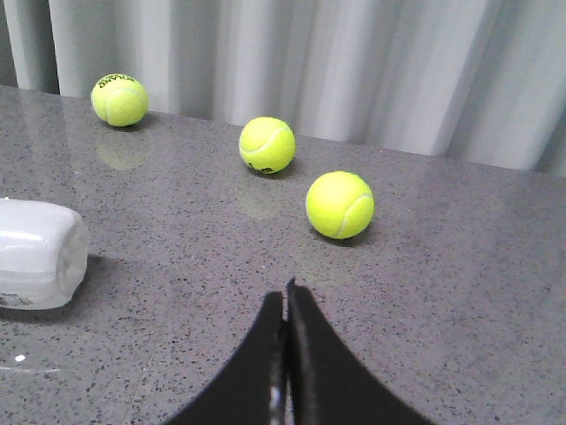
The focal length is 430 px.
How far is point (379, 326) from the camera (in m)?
0.345
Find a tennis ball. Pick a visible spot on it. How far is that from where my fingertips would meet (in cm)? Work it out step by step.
Where the fingertips would meet: pixel (291, 321), depth ≈ 11.7 cm
Tennis ball: pixel (118, 96), depth ≈ 53.9 cm
Ahead = object depth - fingertip depth = 53.9 - 11.7 = 42.2 cm
Right of the fingertips ≈ -20.1 cm
Down from the fingertips ≈ -16.1 cm
Distance = √(ahead² + right² + down²) = √(42.2² + (-20.1)² + (-16.1)²) = 49.4 cm
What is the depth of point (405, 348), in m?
0.330
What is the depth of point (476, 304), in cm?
38.4
